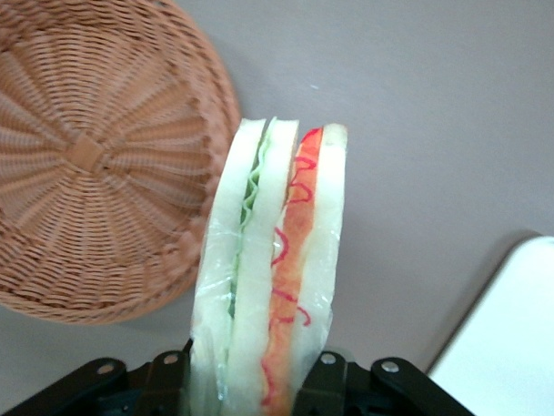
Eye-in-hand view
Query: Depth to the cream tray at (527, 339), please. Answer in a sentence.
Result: Measured from the camera, the cream tray at (527, 339) is 351 mm away.
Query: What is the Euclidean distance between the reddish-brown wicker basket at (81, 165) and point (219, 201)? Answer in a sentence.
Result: The reddish-brown wicker basket at (81, 165) and point (219, 201) are 247 mm apart.
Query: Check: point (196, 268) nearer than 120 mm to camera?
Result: nope
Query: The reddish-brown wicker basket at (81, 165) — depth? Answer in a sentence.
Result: The distance between the camera and the reddish-brown wicker basket at (81, 165) comes out to 327 mm.
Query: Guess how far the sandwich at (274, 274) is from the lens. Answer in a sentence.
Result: Relative to the camera, the sandwich at (274, 274) sits at a depth of 121 mm.
